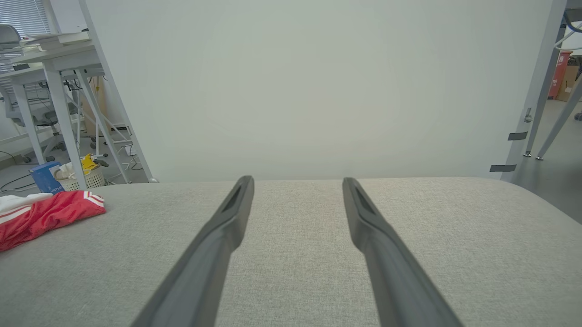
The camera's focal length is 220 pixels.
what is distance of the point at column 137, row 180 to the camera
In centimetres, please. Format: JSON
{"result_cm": 149.9}

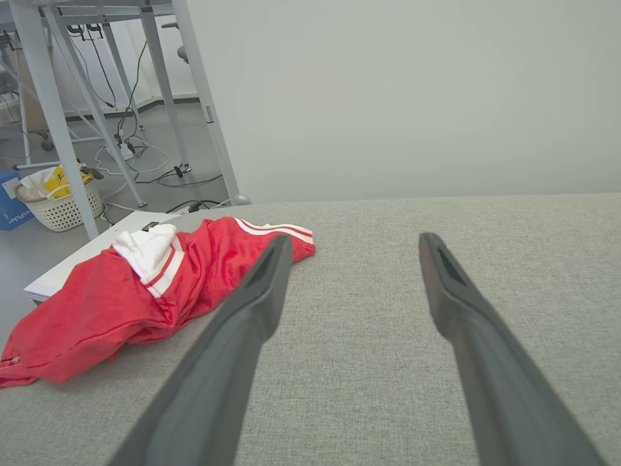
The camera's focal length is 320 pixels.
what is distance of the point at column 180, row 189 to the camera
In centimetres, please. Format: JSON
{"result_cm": 149.5}

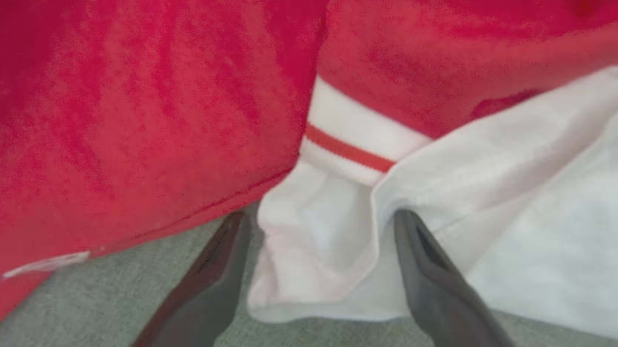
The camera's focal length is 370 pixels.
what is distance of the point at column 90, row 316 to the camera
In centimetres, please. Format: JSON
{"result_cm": 10.5}

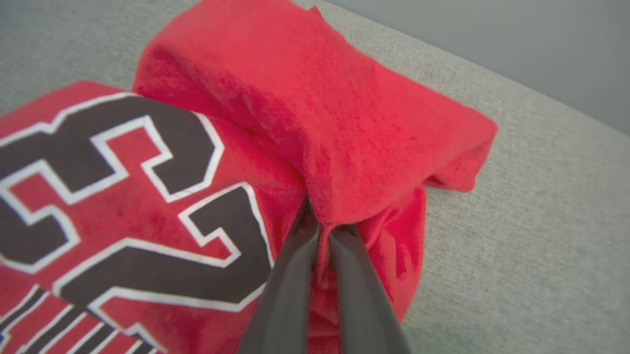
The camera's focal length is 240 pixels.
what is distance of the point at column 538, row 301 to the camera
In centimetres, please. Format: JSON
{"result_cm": 12.5}

